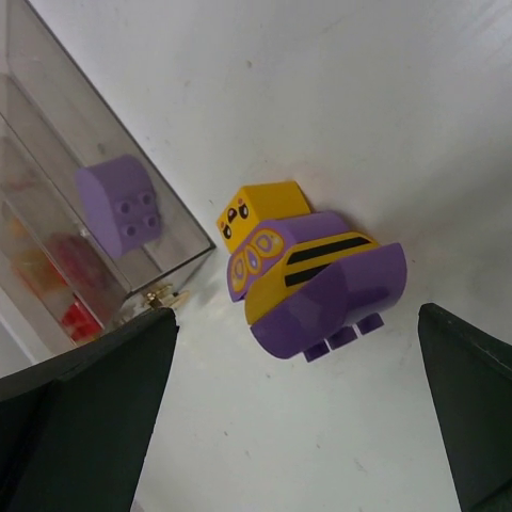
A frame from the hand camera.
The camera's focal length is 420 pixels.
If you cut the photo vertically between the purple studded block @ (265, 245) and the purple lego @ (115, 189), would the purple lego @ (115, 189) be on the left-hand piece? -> yes
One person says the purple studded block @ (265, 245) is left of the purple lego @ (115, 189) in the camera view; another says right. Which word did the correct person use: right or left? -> right
